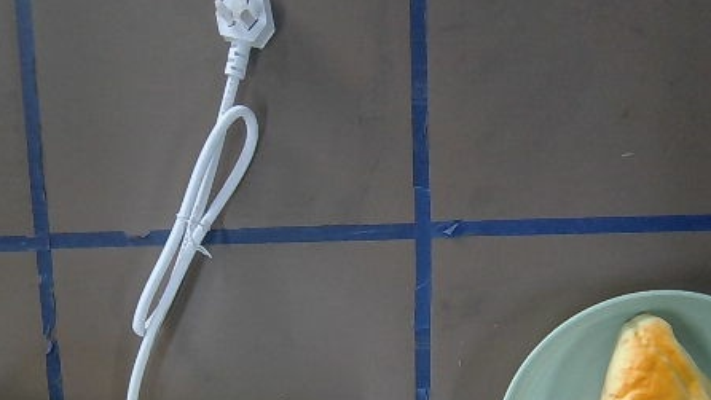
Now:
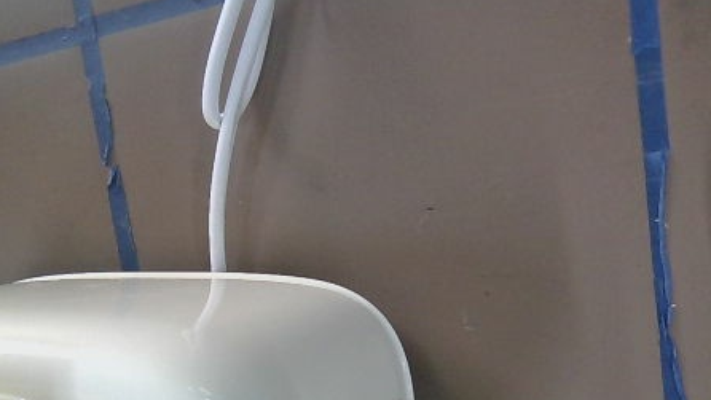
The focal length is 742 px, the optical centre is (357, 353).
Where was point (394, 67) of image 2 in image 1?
[266, 311]
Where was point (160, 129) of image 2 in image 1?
[93, 320]
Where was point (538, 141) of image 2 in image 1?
[353, 371]
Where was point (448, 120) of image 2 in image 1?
[299, 349]
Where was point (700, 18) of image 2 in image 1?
[452, 317]
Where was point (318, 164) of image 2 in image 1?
[208, 363]
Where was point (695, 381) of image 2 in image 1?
out of view
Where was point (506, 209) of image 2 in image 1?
out of view
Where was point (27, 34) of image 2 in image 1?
out of view
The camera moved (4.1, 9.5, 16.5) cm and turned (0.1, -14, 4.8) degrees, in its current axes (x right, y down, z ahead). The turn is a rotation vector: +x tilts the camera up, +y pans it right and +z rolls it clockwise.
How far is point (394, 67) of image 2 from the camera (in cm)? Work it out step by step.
In image 1: (266, 311)
Lens distortion: small
Without the rotation = (266, 311) rotated by (-0.1, 14, -4.8) degrees = (445, 312)
Shift in y = 312 − 67 = 245 px
Pixels from centre = 312 − 353 = -41 px
Depth = (focal length × move down − pixels from centre × move ahead) ÷ shift = (742 × 9.5 − (-41) × 16.5) ÷ 245 = (7049 − (-676.5)) ÷ 245 = 7725.5 ÷ 245 = 31.5 cm
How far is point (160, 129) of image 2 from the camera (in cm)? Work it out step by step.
In image 1: (93, 320)
Lens distortion: small
Without the rotation = (93, 320) rotated by (-0.1, 14, -4.8) degrees = (283, 337)
Shift in y = 337 − 129 = 208 px
Pixels from centre = 337 − 353 = -16 px
Depth = (focal length × move down − pixels from centre × move ahead) ÷ shift = (742 × 9.5 − (-16) × 16.5) ÷ 208 = (7049 − (-264)) ÷ 208 = 7313 ÷ 208 = 35.2 cm
